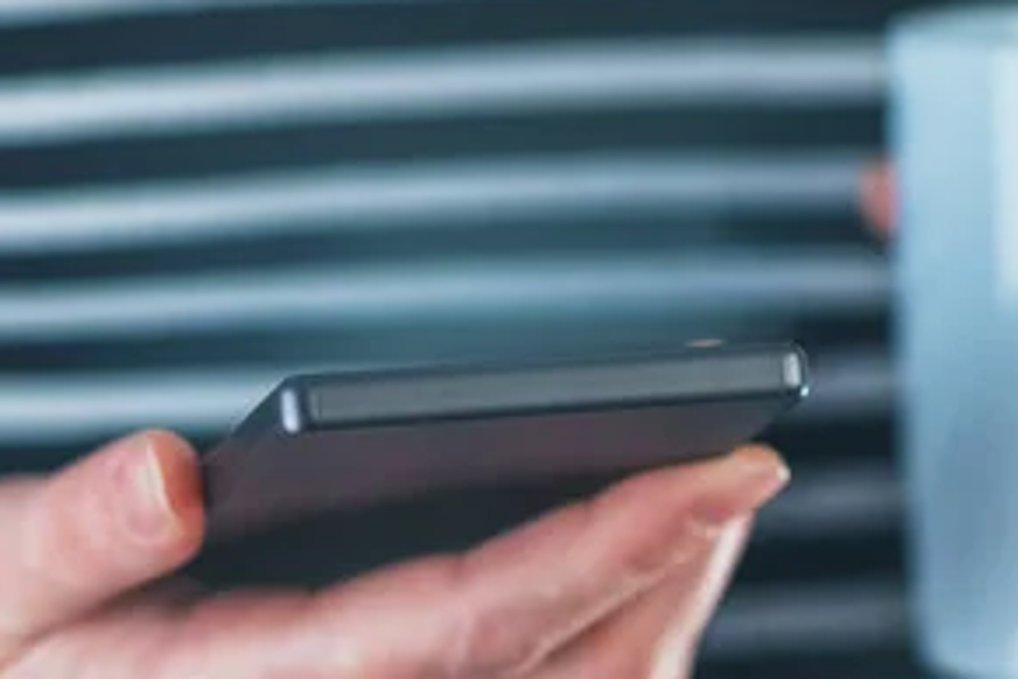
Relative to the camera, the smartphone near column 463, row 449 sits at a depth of 19.8 inches.
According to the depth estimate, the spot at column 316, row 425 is 19.1 inches from the camera.
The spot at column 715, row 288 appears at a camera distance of 27.5 inches.
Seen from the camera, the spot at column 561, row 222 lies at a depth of 27.2 inches.
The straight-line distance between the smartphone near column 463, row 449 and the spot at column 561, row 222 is 7.5 inches.
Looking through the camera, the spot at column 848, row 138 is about 27.9 inches away.
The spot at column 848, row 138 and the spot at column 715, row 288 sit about 1.5 inches from each other.
